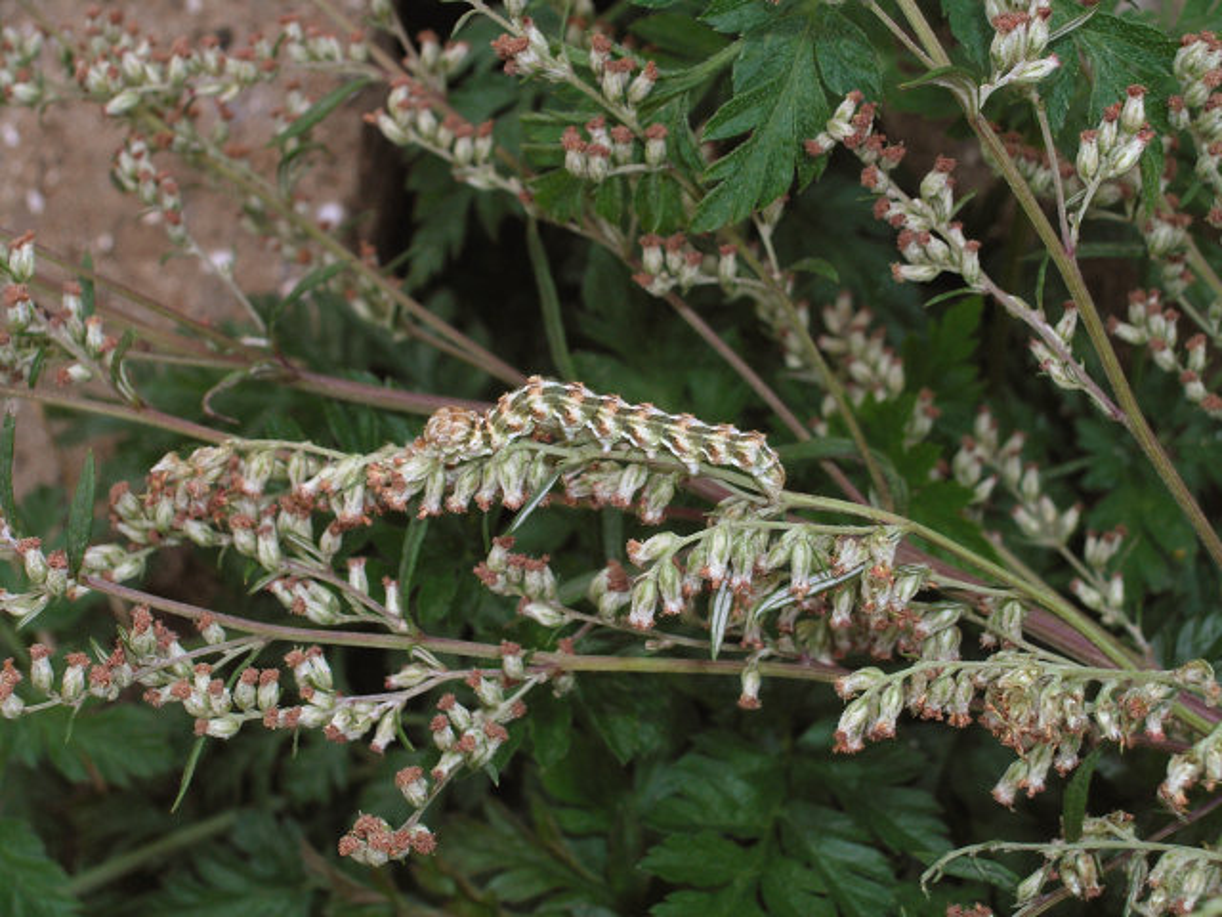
(1) How far is the green leaf seen at <766, 119> away from the thin green stem seen at <466, 646>?
Solution: approx 0.056 m
(2) What's the distance from my viewpoint to the thin green stem seen at <466, 646>?
Solution: Approximately 0.179 m.
